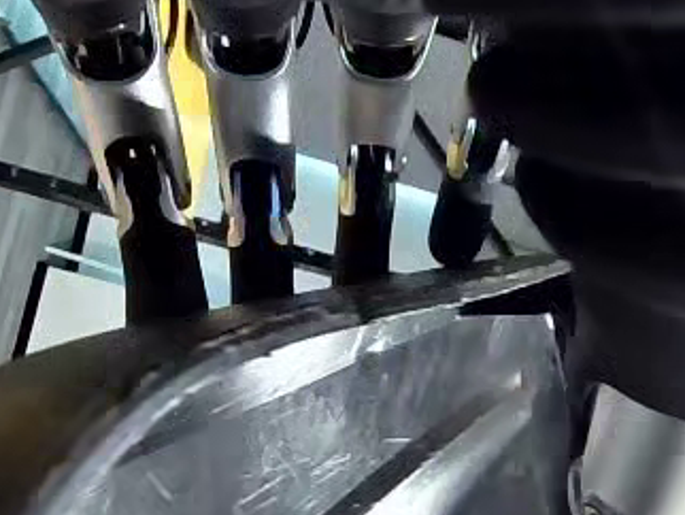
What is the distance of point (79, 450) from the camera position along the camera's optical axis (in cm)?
7.6

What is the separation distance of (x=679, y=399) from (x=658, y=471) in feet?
0.090

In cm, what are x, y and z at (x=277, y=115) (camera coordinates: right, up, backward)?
(-1.3, 2.9, -13.6)

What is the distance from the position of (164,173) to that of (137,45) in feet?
0.077

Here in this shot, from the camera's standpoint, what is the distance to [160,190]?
12.9cm

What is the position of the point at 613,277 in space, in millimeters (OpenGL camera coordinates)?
(30, -2, -69)

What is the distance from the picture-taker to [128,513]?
4.48 inches

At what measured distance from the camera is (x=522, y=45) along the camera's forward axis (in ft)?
0.205

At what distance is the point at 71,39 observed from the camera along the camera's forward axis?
115 mm

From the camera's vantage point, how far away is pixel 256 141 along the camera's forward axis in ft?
0.466

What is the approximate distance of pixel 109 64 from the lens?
4.68 inches

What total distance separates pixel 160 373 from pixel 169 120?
6.2 cm

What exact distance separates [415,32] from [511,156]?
0.034 metres

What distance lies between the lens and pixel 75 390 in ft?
0.275

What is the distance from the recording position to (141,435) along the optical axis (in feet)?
0.267

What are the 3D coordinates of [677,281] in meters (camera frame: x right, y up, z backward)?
(0.035, -0.003, -0.065)
